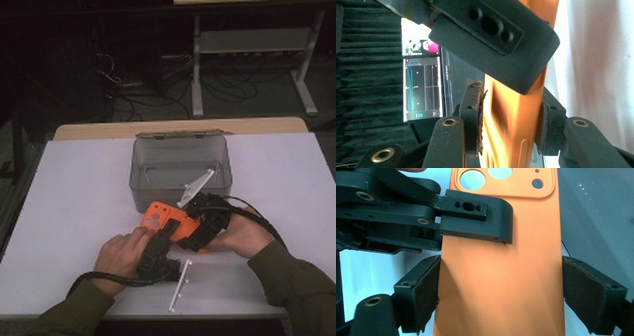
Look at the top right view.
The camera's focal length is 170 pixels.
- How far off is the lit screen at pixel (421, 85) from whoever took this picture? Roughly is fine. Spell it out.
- one hundred forty-three centimetres
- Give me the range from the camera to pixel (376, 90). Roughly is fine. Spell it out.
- one hundred seventy-one centimetres
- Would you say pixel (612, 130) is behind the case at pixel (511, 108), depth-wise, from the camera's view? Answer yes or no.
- yes
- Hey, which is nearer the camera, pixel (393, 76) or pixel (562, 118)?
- pixel (562, 118)
